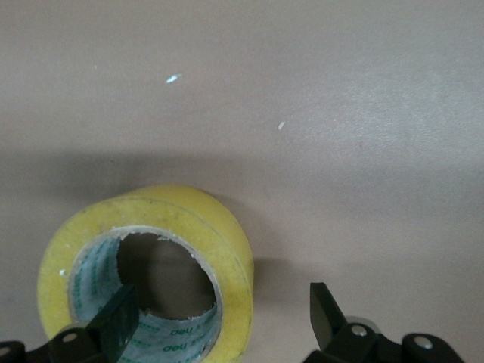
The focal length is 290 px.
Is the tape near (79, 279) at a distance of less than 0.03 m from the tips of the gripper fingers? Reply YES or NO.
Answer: NO.
